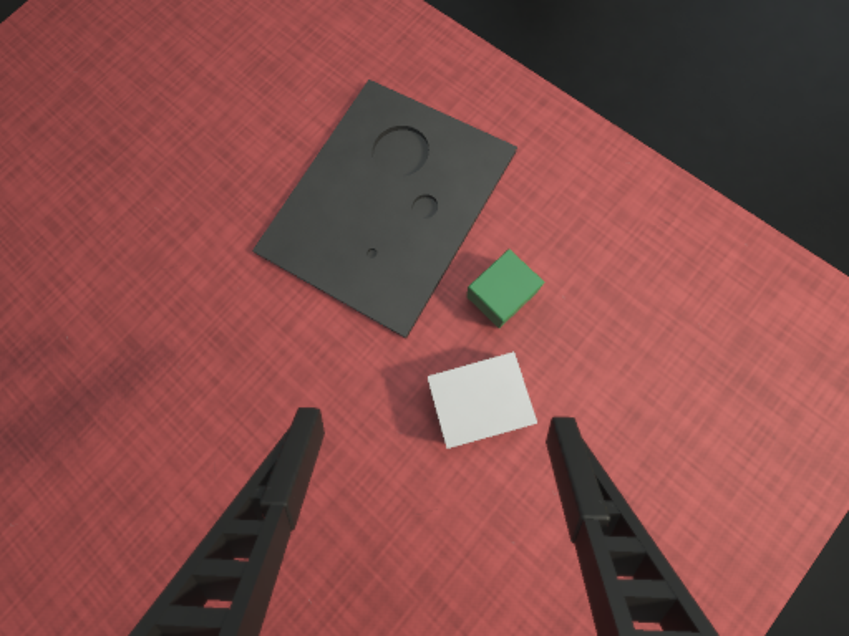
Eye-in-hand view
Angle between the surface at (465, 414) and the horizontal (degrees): 0
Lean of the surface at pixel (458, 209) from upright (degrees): 90
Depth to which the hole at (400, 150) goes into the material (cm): 0.6
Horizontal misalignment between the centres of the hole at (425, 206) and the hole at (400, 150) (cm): 6.2
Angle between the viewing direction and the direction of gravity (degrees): 13
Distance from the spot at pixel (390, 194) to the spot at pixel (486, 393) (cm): 19.8
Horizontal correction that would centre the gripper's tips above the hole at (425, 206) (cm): 18.3
